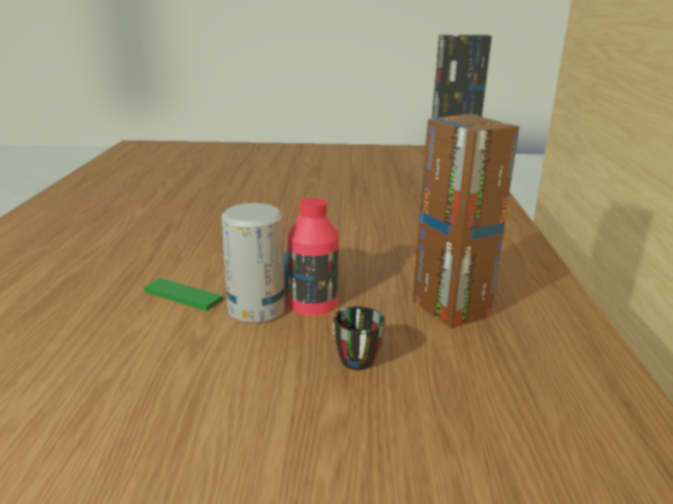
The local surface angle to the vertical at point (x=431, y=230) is 0°.
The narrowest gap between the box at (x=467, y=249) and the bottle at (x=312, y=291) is 9.0cm.
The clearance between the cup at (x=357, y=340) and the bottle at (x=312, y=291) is 7.5cm.
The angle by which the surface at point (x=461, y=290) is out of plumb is 0°.
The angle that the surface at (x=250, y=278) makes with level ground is 90°.
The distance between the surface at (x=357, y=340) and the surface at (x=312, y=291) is 12.5cm.
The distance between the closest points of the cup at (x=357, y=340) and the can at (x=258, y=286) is 9.2cm.
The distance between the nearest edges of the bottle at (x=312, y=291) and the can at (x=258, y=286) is 0.6cm.
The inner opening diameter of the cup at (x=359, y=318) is 4.5cm.
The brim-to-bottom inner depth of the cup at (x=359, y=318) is 4.4cm.
